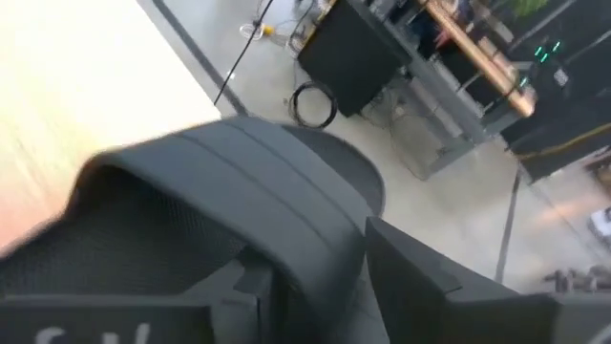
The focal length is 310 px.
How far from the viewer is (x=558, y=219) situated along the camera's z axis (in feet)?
11.845

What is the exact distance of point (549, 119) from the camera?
10.967 feet

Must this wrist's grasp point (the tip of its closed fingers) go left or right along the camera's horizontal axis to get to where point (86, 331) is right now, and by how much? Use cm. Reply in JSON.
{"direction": "left", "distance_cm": 3.6}

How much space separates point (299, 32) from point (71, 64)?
7.980 ft

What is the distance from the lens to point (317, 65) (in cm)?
211.7

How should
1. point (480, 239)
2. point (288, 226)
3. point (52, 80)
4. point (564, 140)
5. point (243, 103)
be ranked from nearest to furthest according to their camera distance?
point (288, 226) < point (52, 80) < point (243, 103) < point (480, 239) < point (564, 140)

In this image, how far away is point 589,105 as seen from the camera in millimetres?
3098

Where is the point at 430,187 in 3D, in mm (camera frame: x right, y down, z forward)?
(970, 107, 2373)

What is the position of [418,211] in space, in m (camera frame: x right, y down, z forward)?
(0.787, 0.259, 2.118)

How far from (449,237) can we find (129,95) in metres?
2.325

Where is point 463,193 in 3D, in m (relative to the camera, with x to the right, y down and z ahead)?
(1.372, 0.169, 2.646)

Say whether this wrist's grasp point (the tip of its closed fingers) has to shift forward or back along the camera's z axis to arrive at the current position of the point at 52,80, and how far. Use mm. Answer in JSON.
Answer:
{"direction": "forward", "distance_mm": 57}

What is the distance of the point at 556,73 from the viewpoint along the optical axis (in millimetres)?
2000

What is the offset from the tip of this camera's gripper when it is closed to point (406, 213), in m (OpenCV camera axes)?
(0.660, 0.242, 1.917)

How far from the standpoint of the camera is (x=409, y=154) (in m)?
2.431

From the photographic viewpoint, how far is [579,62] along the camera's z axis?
2.945m

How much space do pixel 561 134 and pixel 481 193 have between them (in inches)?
56.16

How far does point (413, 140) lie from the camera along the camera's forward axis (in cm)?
251.5

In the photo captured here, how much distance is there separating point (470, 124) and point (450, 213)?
68.0 centimetres

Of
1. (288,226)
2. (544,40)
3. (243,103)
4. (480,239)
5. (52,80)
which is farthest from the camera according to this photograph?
(480,239)

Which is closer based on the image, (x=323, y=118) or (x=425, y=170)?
(x=323, y=118)

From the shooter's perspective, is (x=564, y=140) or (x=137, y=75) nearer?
(x=137, y=75)

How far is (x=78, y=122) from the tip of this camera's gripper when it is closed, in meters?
0.146

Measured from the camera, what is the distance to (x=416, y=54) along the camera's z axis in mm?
2000

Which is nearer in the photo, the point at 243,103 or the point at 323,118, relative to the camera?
the point at 243,103

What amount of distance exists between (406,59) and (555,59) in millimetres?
1014

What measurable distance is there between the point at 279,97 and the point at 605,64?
3.165 m
